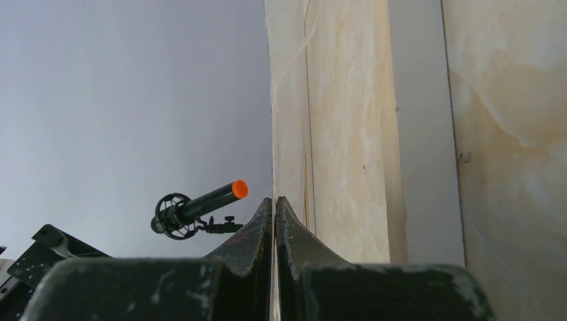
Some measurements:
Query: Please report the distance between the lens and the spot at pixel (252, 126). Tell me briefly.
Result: Estimated at 27.6 inches.
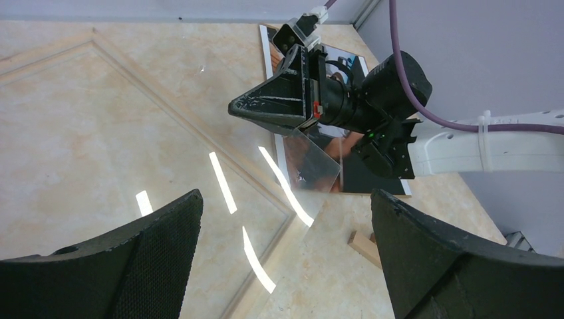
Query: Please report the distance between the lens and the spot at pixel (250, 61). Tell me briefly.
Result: Estimated at 22.8 inches.
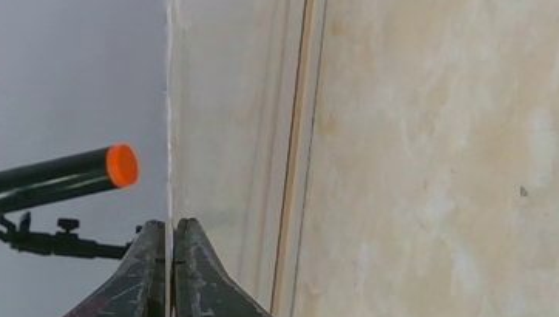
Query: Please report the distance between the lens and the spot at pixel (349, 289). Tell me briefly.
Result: Estimated at 13.8 inches.
